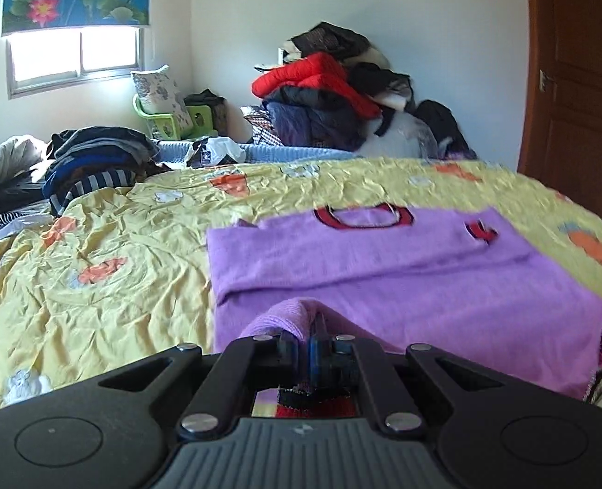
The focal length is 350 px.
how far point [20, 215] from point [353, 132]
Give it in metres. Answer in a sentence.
That's roughly 1.517 m.
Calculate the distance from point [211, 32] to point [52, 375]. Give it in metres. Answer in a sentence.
It's about 2.899 m.
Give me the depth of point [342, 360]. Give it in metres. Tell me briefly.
Roughly 0.098 m from the viewpoint.
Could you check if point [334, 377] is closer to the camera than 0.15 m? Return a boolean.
true
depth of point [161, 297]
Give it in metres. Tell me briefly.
About 0.384 m from the camera.
